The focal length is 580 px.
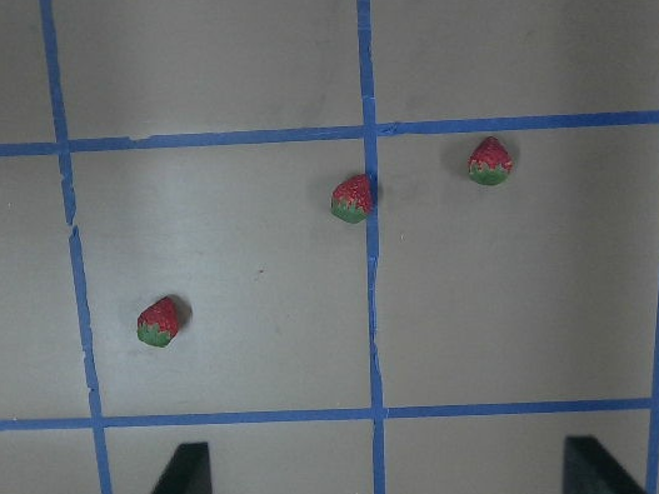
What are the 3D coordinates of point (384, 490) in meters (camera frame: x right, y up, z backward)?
(0.049, -0.216, -0.514)

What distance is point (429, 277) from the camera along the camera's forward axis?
0.47m

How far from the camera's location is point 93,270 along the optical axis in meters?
0.48

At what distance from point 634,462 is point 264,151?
413mm

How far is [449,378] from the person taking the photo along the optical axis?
19.35 inches

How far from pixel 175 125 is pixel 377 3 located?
0.594 feet

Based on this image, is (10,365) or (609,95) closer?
(609,95)

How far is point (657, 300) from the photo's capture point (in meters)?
0.47

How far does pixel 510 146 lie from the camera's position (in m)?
0.45

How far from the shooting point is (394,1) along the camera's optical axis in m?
0.43

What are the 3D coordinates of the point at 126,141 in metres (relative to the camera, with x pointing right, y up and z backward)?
(-0.160, 0.083, -0.462)

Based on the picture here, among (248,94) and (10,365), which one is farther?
(10,365)

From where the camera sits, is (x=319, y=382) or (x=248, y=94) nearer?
(x=248, y=94)

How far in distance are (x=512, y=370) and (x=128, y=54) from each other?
15.79 inches

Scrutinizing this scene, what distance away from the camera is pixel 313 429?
19.86 inches

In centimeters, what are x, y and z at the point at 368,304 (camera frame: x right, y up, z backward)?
(3.2, -4.8, -48.1)

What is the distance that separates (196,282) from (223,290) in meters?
0.02

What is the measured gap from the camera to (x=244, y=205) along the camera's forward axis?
0.47 meters

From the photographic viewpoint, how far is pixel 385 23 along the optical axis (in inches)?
17.25

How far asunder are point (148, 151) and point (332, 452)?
0.974 feet

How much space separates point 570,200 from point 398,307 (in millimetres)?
162
